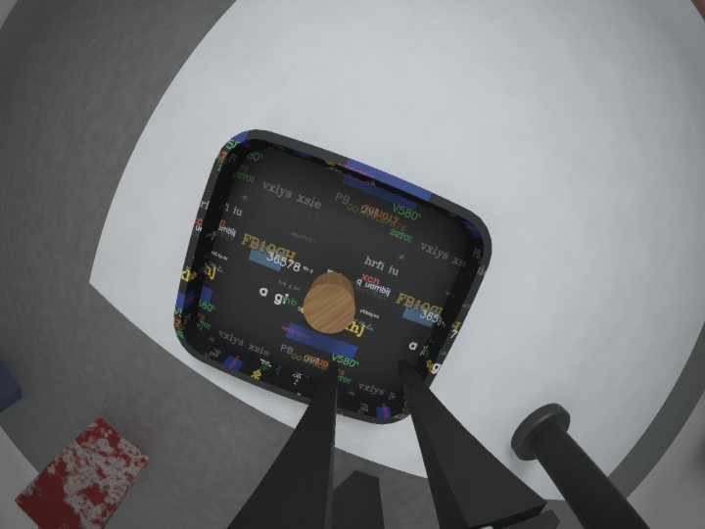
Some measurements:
Prompt: Tell me the distance from the viewpoint to the tray at (x=306, y=236).
Response: 9.5 inches

Prompt: How far is the cylinder at (x=330, y=304) from me, looking through this camera?
Response: 8.1 inches

Prompt: Roughly how far is the spot at pixel (x=112, y=254) from the cylinder at (x=330, y=304) in the actual scene?
Response: 10.1 inches

